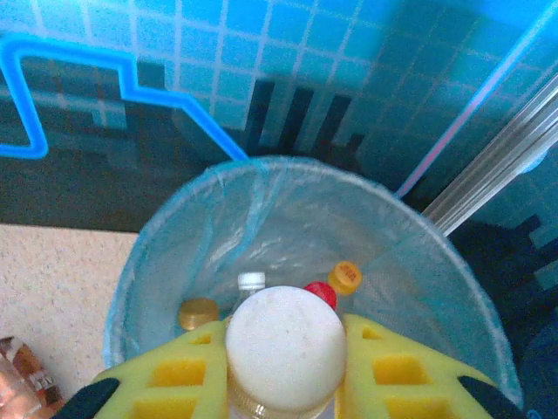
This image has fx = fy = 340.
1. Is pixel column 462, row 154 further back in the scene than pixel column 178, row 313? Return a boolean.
True
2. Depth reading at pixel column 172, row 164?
425 mm
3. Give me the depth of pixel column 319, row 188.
293 mm
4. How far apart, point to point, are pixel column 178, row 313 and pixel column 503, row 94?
421 mm
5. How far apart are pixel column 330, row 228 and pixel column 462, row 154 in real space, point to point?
242 mm
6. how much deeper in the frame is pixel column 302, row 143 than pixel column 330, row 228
89 mm
